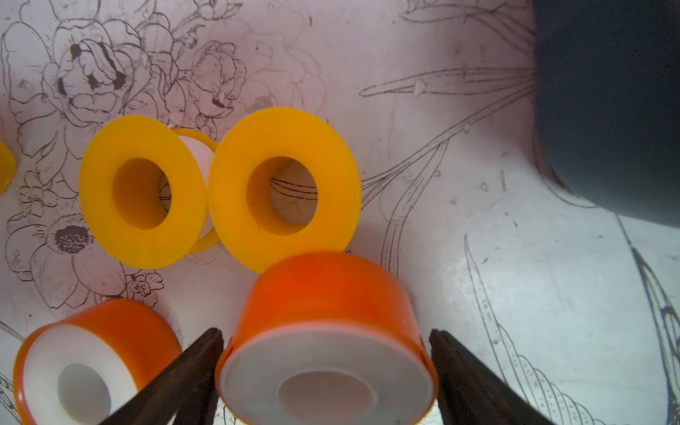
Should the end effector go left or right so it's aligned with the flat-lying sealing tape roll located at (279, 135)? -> Left.
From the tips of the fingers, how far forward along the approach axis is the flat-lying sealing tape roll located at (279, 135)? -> Roughly 3 centimeters.
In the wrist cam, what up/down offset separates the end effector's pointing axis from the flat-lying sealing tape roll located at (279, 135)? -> 7 centimeters up.
